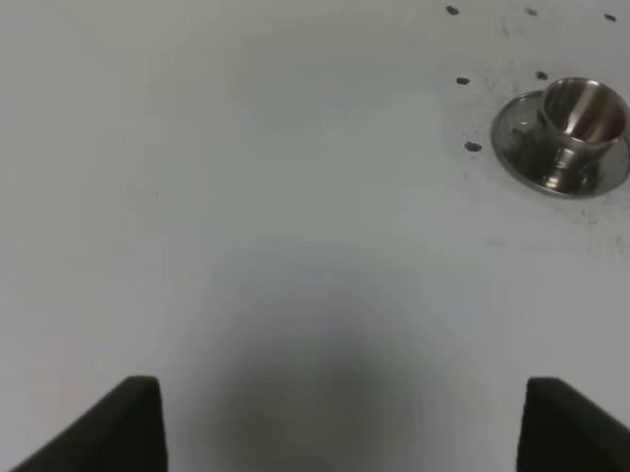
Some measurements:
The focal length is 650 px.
(1) What is the direct line distance between pixel <205, 210> and the teacups at <582, 109>? A rough figure will do.
Solution: The distance is about 25 centimetres.
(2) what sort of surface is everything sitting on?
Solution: a plain, pale grey surface
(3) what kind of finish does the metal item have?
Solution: it has a smooth, shiny finish with reflections on it.
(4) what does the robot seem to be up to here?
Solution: it's hard to say for sure, but the open gripper isn't holding anything and may be about to reach for something.
